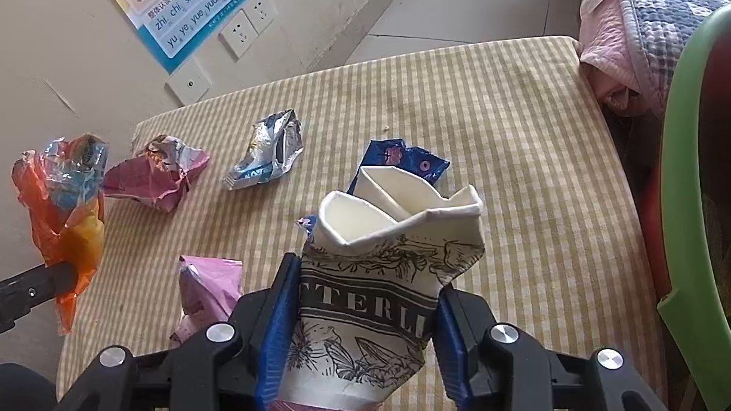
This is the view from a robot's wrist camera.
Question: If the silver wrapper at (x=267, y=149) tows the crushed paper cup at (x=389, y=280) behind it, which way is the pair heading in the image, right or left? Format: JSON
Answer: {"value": "left"}

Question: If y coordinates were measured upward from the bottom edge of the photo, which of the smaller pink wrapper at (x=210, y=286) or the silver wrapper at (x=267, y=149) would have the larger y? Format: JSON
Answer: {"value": "the silver wrapper"}

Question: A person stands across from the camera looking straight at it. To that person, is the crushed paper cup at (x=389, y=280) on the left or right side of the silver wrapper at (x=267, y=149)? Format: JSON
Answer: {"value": "left"}

